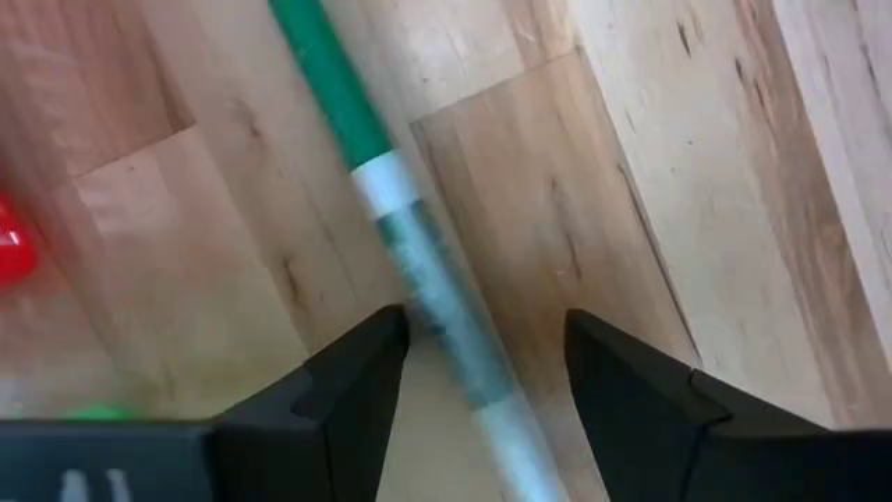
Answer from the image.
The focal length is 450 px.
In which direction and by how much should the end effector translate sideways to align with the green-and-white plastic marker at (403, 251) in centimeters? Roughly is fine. Left by 2 cm
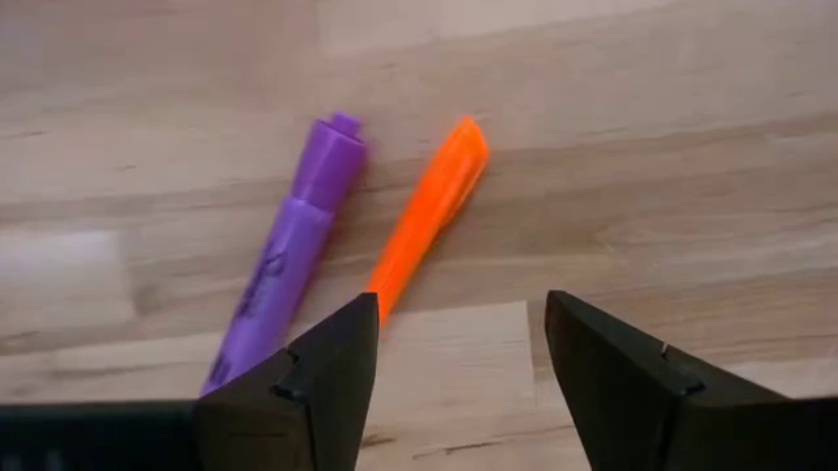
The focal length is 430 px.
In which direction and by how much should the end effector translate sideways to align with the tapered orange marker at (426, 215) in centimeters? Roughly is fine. Left by 1 cm
